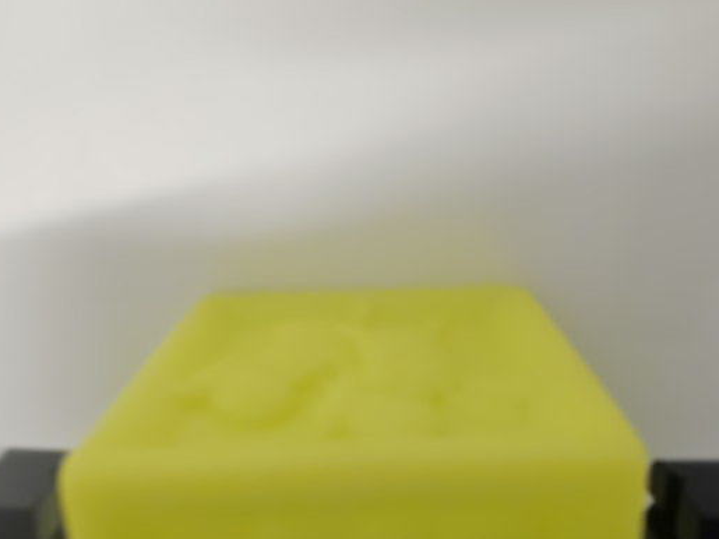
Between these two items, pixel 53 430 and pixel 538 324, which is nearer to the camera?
pixel 538 324

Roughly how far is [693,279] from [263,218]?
2.69 inches

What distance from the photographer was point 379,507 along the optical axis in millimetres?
67

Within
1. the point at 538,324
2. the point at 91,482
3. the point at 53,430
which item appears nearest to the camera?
the point at 91,482

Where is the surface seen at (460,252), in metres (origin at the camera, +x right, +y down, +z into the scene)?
(0.016, -0.003, 0.111)

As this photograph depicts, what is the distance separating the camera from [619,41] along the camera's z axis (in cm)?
10.2

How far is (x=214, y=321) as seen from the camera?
99 mm

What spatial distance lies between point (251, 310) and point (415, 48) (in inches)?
1.78

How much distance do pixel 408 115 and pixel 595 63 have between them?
0.03m

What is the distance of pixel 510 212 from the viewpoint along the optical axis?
109 mm

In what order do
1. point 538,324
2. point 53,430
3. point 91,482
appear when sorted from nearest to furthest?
1. point 91,482
2. point 538,324
3. point 53,430

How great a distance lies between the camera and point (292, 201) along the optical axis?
0.360ft

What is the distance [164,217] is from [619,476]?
0.08 m

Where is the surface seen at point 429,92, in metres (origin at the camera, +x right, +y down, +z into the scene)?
(0.010, -0.026, 0.105)

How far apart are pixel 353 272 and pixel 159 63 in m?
0.04

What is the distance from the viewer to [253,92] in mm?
106

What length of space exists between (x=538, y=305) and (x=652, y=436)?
33 mm

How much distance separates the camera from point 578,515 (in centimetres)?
6.7

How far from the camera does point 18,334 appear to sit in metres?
0.12

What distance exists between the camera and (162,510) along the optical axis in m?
0.07

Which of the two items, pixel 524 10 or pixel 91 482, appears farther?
pixel 524 10

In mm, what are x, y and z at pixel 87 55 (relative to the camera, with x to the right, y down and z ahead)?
(-39, -31, 105)
